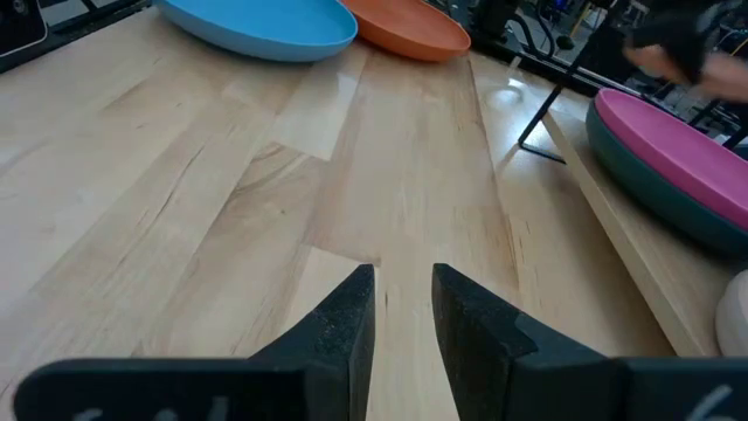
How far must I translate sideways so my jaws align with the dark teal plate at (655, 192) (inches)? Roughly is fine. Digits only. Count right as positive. 7
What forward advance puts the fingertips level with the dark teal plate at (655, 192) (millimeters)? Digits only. 137
